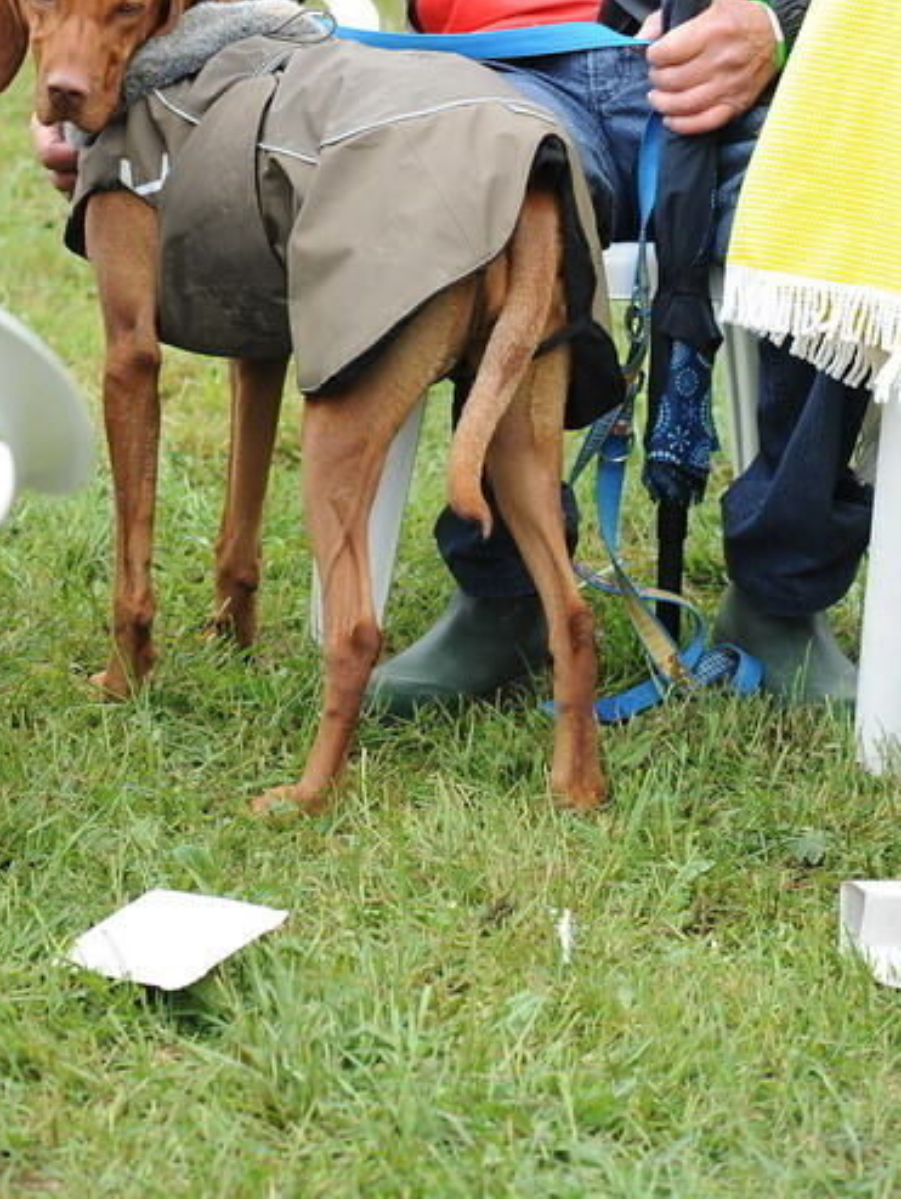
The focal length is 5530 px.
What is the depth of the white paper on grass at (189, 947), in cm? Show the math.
Edge pixels: (67, 959), (287, 913)
Actual size: about 23.8 cm
Apparent size = sqrt((287 - 67)^2 + (959 - 913)^2) = 225 px
Distance = focal length * actual size / apparent size = 5530 * 23.8 / 225 = 585.0 cm
